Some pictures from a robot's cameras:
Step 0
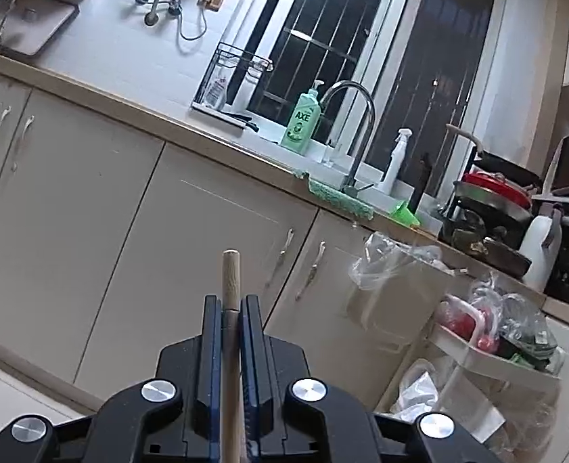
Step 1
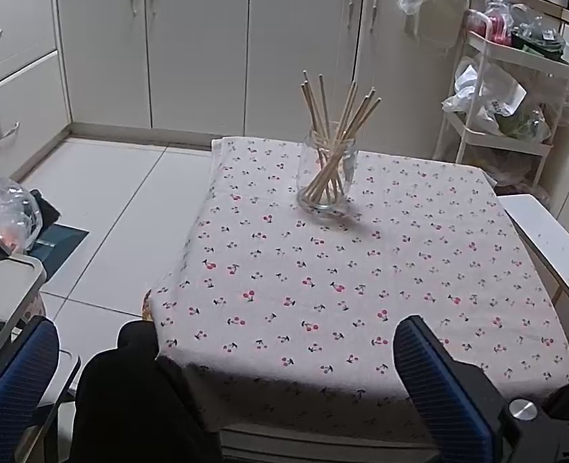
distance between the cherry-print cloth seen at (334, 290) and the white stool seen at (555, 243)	765 millimetres
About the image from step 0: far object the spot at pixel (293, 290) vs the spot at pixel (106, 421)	the spot at pixel (293, 290)
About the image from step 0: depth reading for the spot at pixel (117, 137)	872 millimetres
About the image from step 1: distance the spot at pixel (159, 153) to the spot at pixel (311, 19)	767 millimetres
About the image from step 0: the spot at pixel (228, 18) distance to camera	1399 millimetres
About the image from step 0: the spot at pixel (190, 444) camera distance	70 millimetres
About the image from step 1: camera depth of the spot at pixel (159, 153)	1550 millimetres
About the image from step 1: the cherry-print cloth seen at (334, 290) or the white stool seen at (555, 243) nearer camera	the cherry-print cloth
